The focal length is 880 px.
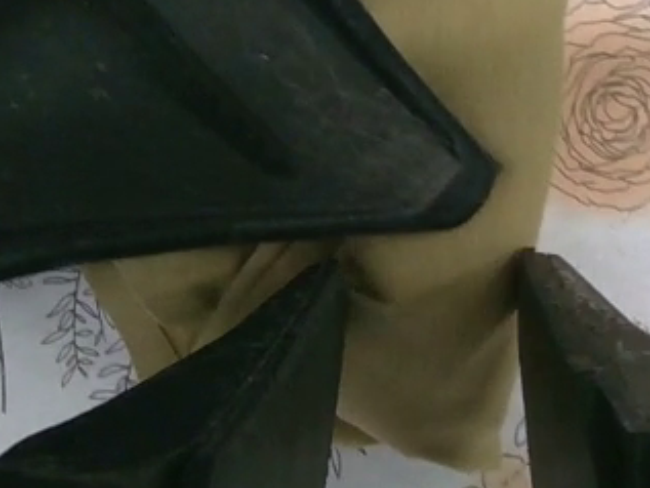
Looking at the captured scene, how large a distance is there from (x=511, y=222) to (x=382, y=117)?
0.032 metres

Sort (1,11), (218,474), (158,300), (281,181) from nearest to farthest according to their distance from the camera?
(218,474) → (1,11) → (281,181) → (158,300)

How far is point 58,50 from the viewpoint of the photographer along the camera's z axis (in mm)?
110

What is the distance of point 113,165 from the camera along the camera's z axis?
118 mm

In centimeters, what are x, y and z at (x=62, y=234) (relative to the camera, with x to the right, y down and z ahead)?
(-3.3, -0.1, 11.7)

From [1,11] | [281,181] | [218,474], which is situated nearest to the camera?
[218,474]

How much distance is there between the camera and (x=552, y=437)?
10.3 centimetres

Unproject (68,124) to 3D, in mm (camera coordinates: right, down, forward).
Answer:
(-31, -15, 114)

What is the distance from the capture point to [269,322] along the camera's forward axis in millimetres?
109

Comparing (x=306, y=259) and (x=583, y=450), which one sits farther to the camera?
(x=306, y=259)

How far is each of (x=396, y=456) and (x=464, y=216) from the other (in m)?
0.063

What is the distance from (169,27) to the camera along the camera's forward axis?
11.3 centimetres

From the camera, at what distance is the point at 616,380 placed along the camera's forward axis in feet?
0.283

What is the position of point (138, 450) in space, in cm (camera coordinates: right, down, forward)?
(-1.4, 1.5, 7.0)

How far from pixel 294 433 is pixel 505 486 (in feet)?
0.288

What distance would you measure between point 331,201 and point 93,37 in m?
0.041

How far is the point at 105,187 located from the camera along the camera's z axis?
11.9cm

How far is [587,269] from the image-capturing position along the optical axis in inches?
6.60

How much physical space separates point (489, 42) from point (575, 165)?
4.2 cm

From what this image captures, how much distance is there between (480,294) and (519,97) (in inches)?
1.35

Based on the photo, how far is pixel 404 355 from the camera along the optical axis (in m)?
0.153

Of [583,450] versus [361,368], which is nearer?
[583,450]
